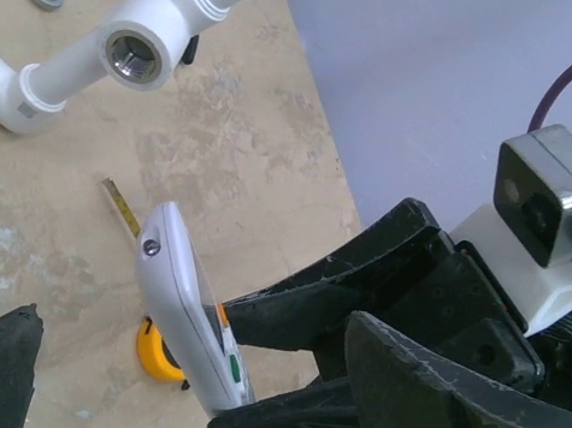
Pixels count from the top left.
the remote control at (184, 303) compared to the spot at (555, 304), nearer:
remote control at (184, 303)
depth to the spot at (164, 196) (cm):
45.1
the spot at (500, 319) camera distance (cm):
21.0
